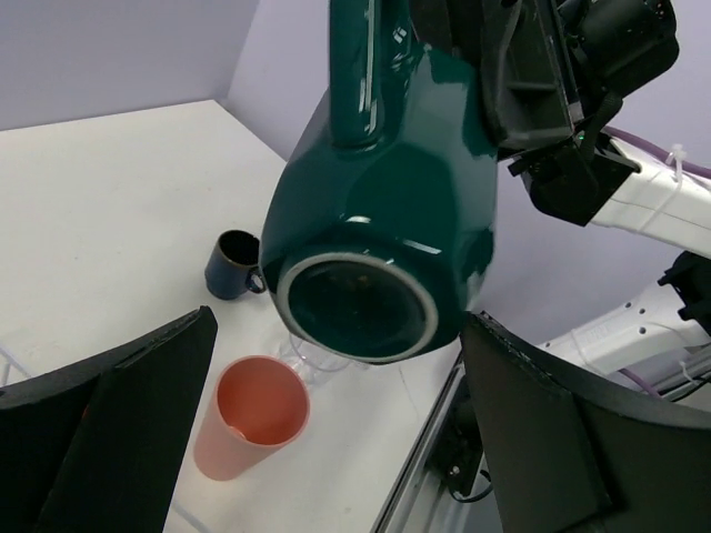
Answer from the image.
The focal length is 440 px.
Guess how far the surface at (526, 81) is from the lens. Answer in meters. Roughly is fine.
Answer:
About 0.20 m.
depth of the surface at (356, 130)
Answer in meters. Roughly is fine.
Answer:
About 0.12 m.
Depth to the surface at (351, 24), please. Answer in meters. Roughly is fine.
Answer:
About 0.12 m.
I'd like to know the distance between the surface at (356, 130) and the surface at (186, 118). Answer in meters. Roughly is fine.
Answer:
About 0.79 m.
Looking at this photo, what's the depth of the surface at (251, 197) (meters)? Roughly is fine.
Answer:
About 0.75 m.
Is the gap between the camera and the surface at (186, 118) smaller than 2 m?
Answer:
Yes.
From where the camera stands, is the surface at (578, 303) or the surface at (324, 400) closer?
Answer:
The surface at (324, 400).
